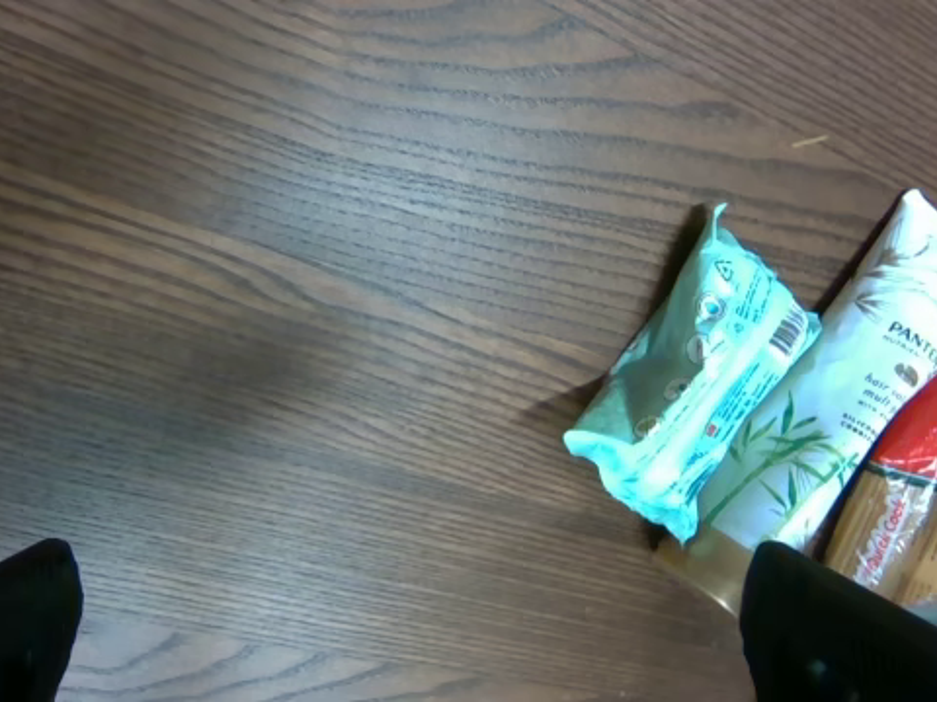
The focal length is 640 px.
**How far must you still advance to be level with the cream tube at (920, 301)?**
Approx. 20.0cm.

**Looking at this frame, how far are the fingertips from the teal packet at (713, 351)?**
I estimate 21.3cm.

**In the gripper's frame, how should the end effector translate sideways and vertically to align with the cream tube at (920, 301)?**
Move the gripper 24.0cm right and 3.4cm down.

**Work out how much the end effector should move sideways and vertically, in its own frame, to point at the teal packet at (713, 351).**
Move the gripper 12.9cm right and 4.2cm down.

